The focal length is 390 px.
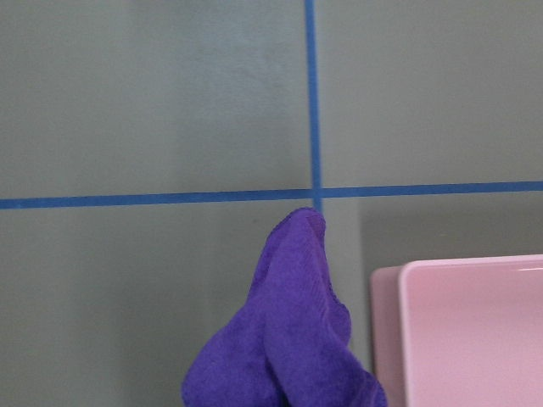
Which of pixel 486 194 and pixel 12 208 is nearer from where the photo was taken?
pixel 12 208

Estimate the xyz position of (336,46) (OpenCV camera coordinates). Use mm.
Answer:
(68, -167, 420)

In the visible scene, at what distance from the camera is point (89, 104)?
0.396 metres

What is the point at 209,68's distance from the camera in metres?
0.408

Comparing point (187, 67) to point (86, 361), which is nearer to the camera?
point (86, 361)

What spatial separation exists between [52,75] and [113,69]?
0.061m

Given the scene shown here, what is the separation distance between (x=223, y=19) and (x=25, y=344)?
0.377m

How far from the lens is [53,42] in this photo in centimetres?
40.2

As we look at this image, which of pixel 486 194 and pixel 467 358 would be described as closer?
pixel 467 358

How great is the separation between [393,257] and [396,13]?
0.872 ft

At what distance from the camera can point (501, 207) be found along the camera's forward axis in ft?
1.344

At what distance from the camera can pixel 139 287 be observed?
1.237ft

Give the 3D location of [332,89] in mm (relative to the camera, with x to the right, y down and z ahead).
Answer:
(63, -119, 414)

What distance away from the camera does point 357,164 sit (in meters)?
0.405

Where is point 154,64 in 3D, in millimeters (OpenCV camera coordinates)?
(-122, -142, 406)

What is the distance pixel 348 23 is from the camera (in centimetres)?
42.4

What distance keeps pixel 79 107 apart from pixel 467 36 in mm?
420

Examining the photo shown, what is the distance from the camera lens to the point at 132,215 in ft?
1.263

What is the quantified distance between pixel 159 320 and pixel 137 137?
18.1 cm

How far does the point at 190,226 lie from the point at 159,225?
0.100 feet

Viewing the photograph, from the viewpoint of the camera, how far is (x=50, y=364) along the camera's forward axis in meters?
0.364
